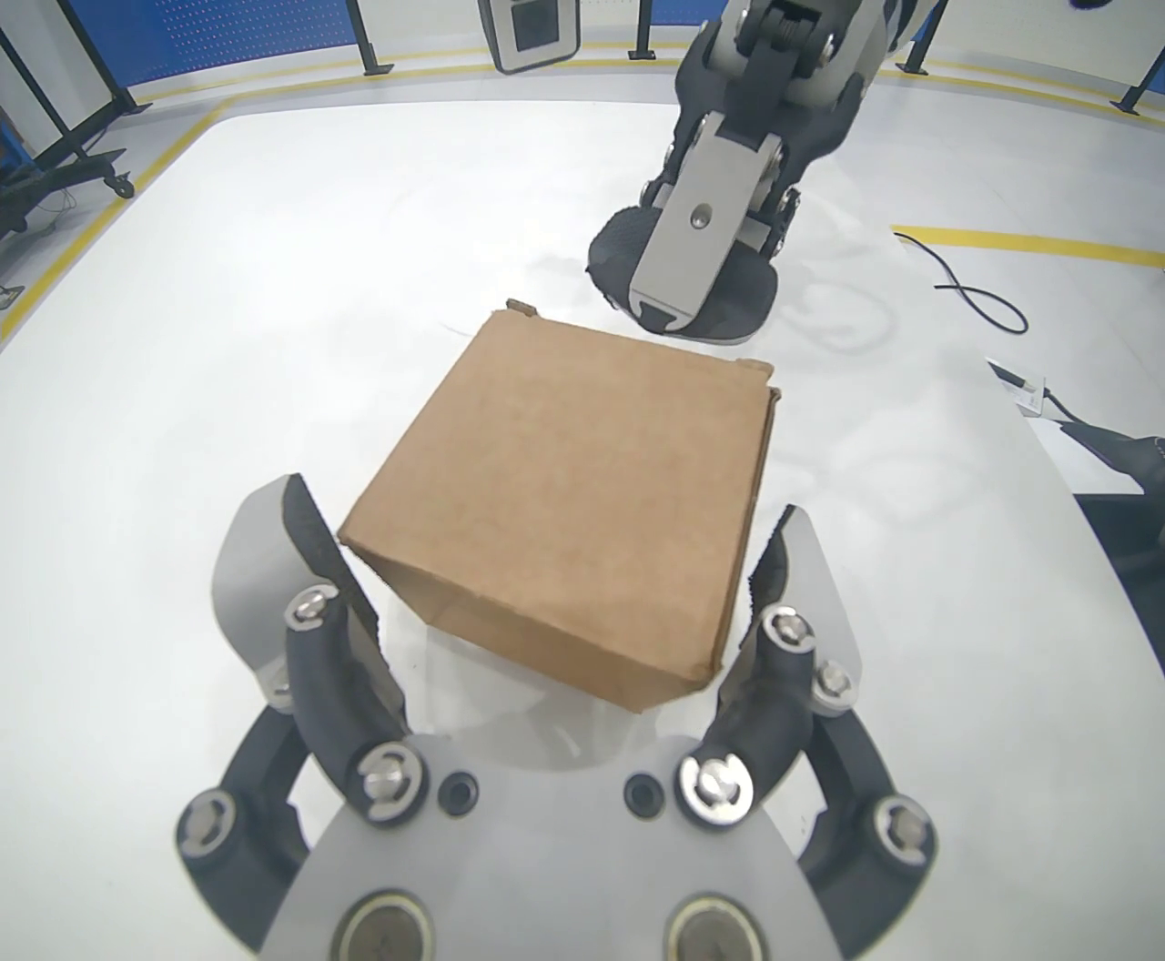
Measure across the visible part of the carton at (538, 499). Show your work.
Actual size ≈ 8.2 cm
Edge pixels: (384, 463), (745, 548)
Size in pixels = √((745 - 384)² + (548 - 463)²) = 371 px
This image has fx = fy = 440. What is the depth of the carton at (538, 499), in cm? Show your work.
Distance = focal length · actual size / size in pixels = 440 · 8.2 / 371 = 9.7 cm
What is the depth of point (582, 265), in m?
0.275
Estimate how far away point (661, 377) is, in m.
0.115
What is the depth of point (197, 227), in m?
0.303
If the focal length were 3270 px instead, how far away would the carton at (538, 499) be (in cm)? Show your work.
Distance = focal length · actual size / size in pixels = 3270 · 8.2 / 371 = 72.3 cm
